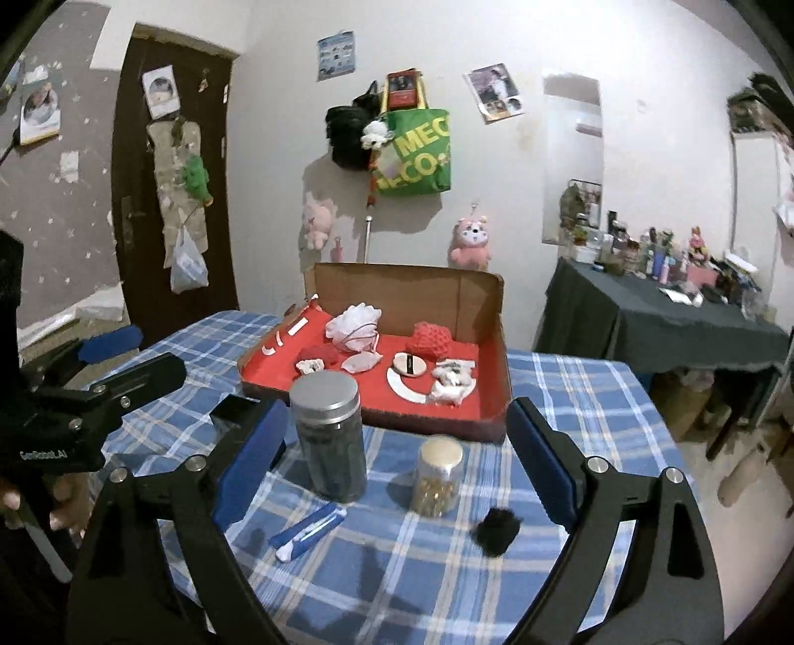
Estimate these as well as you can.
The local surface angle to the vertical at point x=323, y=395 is 87°.
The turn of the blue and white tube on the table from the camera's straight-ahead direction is 44°.
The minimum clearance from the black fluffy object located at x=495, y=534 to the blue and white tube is 4.6 in.
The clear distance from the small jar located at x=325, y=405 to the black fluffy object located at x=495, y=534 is 4.4 in.
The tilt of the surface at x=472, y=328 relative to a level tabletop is 88°.
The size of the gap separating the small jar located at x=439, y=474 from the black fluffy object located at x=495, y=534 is 1.1 in.
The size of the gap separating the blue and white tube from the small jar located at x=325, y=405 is 0.4 in.
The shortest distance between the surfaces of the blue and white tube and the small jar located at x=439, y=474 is 2.4 in.
